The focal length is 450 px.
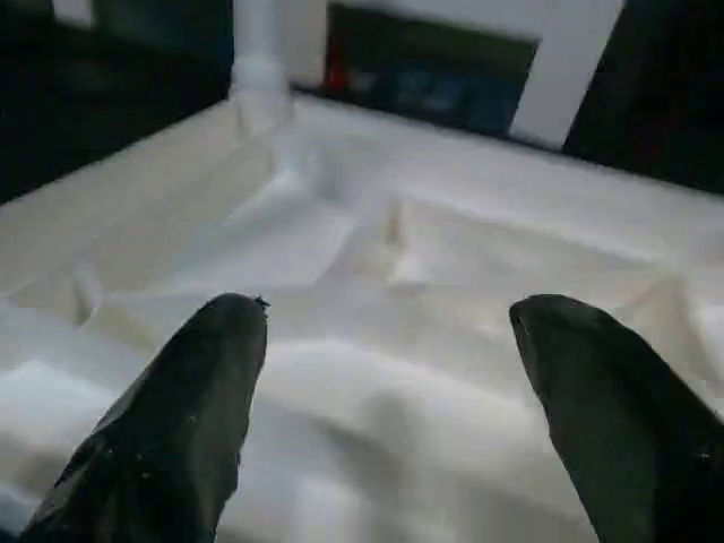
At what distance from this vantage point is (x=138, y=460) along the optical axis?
60 millimetres

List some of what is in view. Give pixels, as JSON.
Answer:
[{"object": "ribbed underside", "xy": [451, 284]}]
